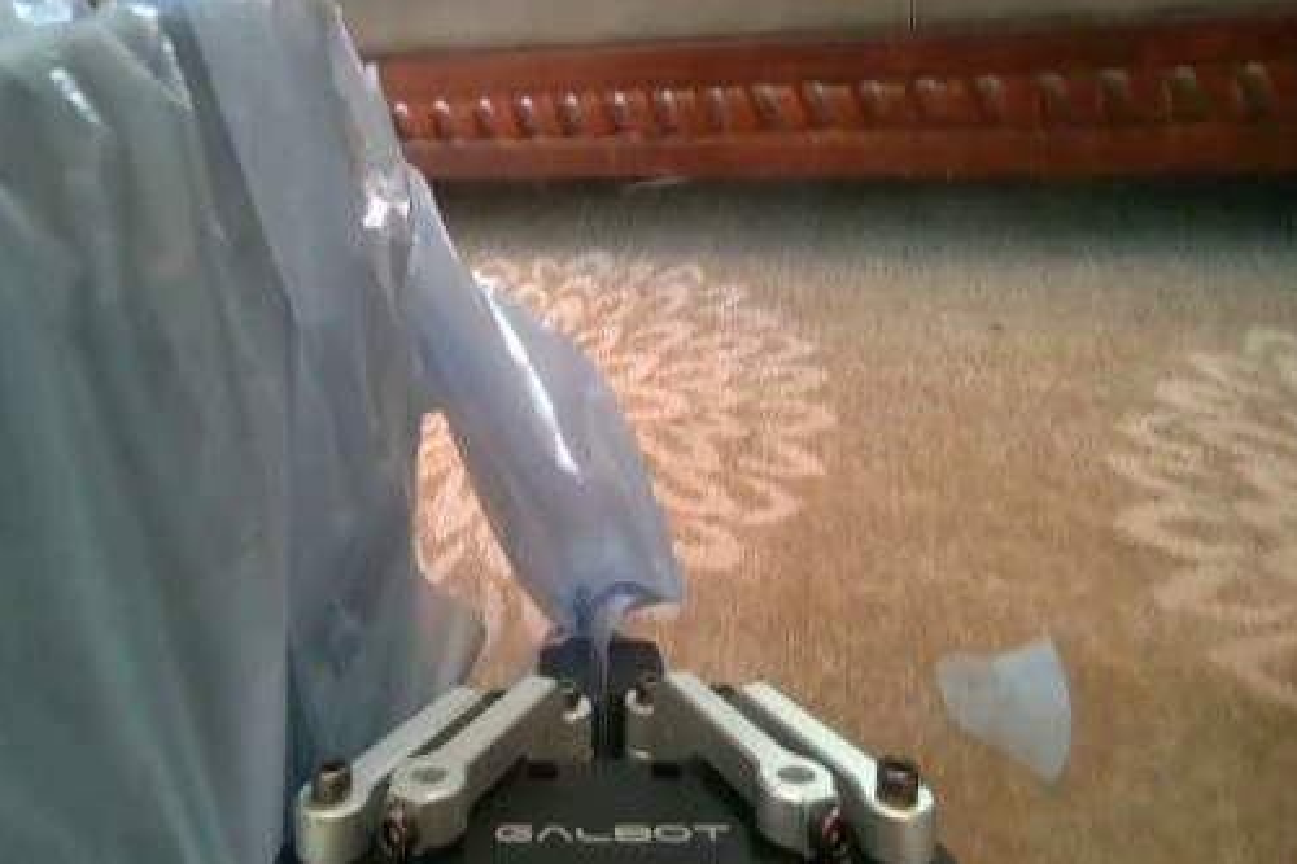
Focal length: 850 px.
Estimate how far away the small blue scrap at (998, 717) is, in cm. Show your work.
Physical span: about 5.0 cm
Edges: (957, 724), (1072, 707)
Span in the image = sqrt((1072 - 957)^2 + (724 - 707)^2) = 116 px
Depth = focal length * physical span / span in the image = 850 * 5.0 / 116 = 36.6 cm
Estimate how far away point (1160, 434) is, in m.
0.498
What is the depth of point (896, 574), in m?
0.439
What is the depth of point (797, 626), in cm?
42.1
